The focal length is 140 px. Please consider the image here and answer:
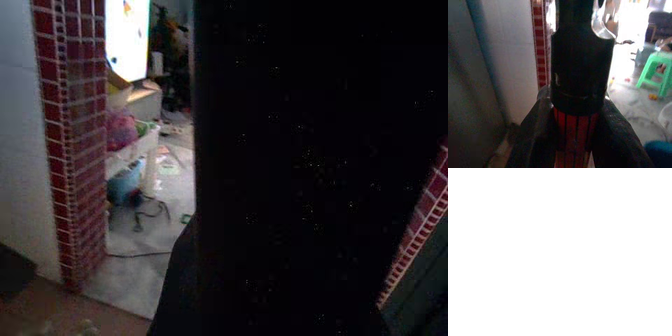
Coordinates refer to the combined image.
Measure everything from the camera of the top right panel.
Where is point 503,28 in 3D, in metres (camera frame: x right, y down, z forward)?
(-0.299, -0.280, 0.730)

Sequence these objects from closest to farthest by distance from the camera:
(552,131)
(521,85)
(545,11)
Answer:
1. (552,131)
2. (545,11)
3. (521,85)

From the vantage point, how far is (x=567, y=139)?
68 millimetres

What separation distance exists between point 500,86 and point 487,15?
424 mm

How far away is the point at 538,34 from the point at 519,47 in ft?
0.465

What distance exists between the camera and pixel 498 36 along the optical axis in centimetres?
76.1

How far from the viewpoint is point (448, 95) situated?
0.581 meters

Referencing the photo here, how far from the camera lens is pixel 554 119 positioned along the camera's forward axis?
66 millimetres

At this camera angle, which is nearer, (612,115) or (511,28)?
(612,115)

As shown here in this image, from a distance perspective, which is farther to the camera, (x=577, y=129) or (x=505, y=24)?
(x=505, y=24)

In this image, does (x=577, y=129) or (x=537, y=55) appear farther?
(x=537, y=55)

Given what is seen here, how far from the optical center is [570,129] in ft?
0.210

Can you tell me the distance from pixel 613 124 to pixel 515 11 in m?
0.739

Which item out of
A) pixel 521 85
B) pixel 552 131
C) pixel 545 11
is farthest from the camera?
pixel 521 85

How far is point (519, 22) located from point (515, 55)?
179 mm

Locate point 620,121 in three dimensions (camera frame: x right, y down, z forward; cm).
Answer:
(2.5, 1.6, 6.0)

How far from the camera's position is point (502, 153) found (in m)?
0.955

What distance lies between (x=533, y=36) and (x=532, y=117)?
696mm

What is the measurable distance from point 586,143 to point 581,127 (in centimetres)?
1.1

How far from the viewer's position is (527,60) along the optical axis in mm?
781

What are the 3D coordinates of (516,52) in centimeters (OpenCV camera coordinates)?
(-24.5, -17.0, 77.7)

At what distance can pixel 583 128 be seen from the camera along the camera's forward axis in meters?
0.063

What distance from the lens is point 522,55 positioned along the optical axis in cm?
77.6
